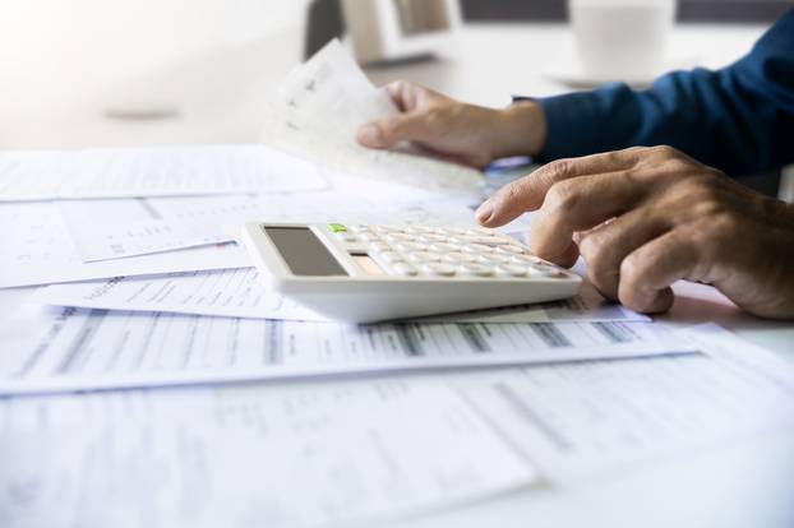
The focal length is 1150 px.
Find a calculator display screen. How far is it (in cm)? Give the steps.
Location: (304, 251)
Opposite edges: (264, 227), (346, 274)
Size in the image = √((346 - 264)² + (274 - 227)²) = 95 px
Actual size ≈ 4.1 cm
Distance = focal length × actual size / size in the image = 1150 × 4.1 / 95 = 49.6 cm
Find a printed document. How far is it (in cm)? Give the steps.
Location: (269, 304)
Opposite edges: (40, 288), (647, 319)
Size in the image = √((647 - 40)² + (319 - 288)²) = 608 px
Actual size ≈ 27.3 cm
Distance = focal length × actual size / size in the image = 1150 × 27.3 / 608 = 51.6 cm
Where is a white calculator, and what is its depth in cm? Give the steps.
Location: (401, 268)
Opposite edges: (253, 258), (580, 281)
Size in the image = √((580 - 253)² + (281 - 258)²) = 328 px
Actual size ≈ 14.2 cm
Distance = focal length × actual size / size in the image = 1150 × 14.2 / 328 = 49.8 cm
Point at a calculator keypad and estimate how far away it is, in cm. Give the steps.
Location: (447, 253)
Opposite edges: (337, 237), (567, 273)
Size in the image = √((567 - 337)² + (273 - 237)²) = 233 px
Actual size ≈ 10.6 cm
Distance = focal length × actual size / size in the image = 1150 × 10.6 / 233 = 52.3 cm
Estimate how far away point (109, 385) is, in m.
0.43
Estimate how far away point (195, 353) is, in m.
0.46
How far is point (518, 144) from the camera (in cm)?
77.3
